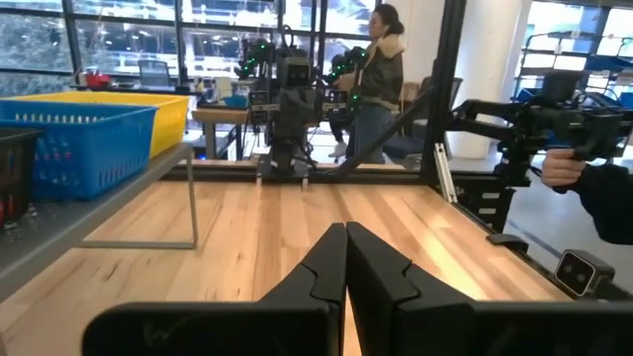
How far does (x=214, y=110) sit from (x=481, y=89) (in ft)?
11.314

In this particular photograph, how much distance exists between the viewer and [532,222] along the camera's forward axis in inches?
107.42

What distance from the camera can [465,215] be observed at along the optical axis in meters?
0.639

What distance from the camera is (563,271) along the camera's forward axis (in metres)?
0.411

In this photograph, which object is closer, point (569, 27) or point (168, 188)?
point (168, 188)

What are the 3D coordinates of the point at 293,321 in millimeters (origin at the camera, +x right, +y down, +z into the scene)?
(-3, 15, 35)

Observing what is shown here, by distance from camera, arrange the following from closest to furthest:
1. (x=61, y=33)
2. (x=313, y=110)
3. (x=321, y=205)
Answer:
(x=313, y=110) < (x=321, y=205) < (x=61, y=33)

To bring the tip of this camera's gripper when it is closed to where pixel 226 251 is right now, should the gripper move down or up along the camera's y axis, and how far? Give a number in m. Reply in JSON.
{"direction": "down", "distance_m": 0.083}

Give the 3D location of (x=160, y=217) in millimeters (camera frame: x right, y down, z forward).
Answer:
(-275, 63, 555)

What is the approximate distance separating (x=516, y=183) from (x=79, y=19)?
498.6 centimetres

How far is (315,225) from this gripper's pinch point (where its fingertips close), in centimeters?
45.5

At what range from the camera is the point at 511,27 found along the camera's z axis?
3.833m

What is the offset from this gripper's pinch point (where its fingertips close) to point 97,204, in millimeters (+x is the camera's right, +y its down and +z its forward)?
(-166, -3, 114)

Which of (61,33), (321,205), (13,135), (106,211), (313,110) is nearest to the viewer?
(13,135)

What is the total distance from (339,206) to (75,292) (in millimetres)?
439

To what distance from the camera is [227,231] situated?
519 mm

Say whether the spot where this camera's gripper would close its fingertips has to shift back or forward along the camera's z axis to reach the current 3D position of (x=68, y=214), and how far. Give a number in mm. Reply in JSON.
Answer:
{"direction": "forward", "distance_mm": 97}

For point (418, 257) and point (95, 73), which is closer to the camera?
point (418, 257)

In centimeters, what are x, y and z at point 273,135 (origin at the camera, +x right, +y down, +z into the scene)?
(-10.2, -10.1, 72.2)

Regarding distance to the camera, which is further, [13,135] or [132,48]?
[132,48]

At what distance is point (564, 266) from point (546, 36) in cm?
496.1

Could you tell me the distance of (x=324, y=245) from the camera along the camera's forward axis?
8.5 centimetres

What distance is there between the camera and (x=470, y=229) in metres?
0.576

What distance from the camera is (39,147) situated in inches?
8.22

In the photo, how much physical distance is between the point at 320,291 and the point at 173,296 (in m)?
0.364

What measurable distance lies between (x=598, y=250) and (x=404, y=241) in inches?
103.09

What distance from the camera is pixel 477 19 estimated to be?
12.588 ft
